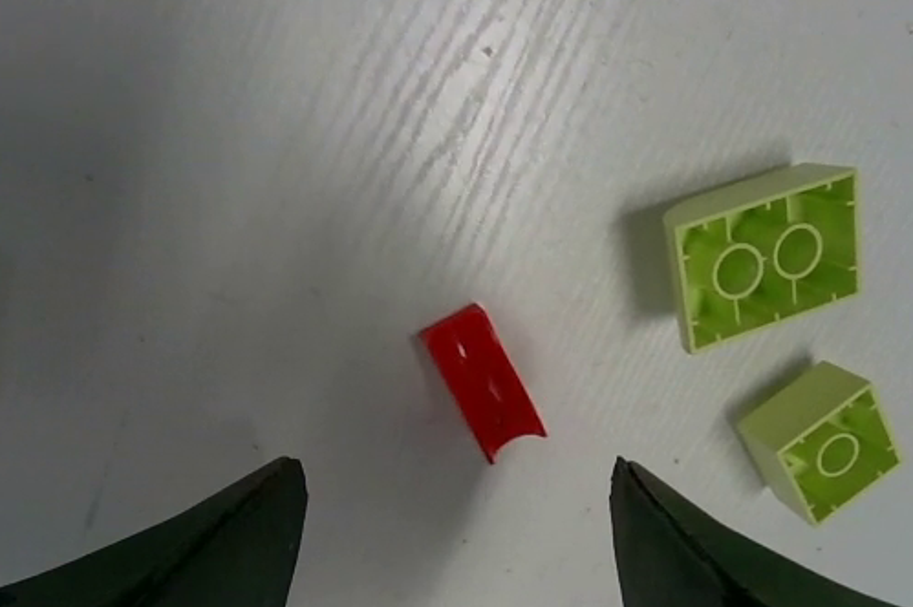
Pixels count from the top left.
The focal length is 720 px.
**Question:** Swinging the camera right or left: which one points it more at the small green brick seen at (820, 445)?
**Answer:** Right

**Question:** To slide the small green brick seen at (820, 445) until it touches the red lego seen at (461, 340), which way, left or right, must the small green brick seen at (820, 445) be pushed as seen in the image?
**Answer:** Left

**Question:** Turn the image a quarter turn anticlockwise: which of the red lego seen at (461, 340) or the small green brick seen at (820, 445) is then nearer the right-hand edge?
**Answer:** The small green brick

